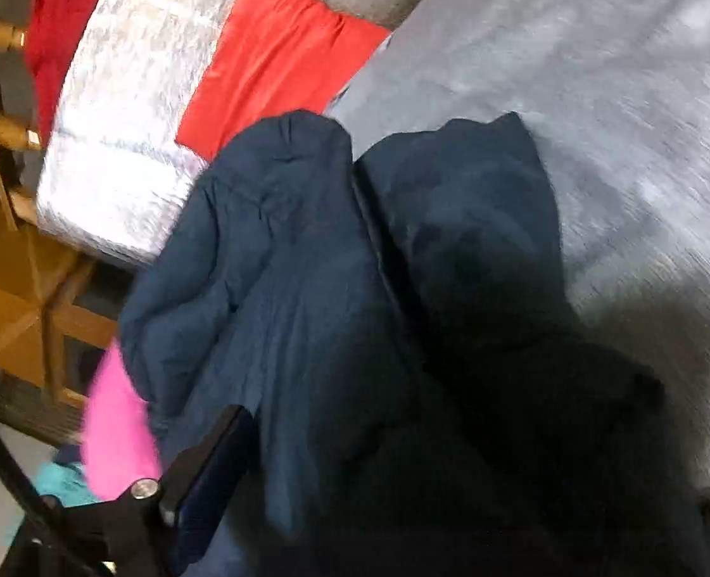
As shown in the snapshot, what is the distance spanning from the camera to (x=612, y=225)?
103 mm

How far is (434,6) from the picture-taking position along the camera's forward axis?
0.34 meters

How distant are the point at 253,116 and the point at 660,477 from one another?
0.72 m

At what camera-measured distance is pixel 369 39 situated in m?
0.53

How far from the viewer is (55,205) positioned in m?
0.80

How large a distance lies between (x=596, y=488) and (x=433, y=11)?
438mm

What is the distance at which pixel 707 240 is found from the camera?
2.86 inches

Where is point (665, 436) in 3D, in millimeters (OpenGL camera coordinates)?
(75, -35, -66)

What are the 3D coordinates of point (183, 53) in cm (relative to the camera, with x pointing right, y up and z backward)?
(-37.3, 50.5, -66.6)

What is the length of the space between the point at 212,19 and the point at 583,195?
2.724ft

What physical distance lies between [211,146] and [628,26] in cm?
76.0

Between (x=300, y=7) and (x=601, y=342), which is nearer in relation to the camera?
(x=601, y=342)

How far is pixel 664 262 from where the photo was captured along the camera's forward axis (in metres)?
0.08

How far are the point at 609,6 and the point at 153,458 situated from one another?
26.57 inches

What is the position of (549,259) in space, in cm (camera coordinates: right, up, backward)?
(6.2, 1.0, -11.3)

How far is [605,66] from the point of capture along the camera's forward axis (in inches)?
4.69

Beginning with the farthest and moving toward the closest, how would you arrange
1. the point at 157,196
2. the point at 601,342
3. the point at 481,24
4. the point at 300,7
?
1. the point at 157,196
2. the point at 300,7
3. the point at 481,24
4. the point at 601,342

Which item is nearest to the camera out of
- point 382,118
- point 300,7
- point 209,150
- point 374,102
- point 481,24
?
point 481,24

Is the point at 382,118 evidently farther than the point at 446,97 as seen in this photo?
Yes

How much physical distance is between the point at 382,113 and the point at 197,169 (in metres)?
0.68

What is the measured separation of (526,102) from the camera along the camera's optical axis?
0.16 meters

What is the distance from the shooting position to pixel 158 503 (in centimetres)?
6.8

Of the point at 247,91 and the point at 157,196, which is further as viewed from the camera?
the point at 157,196
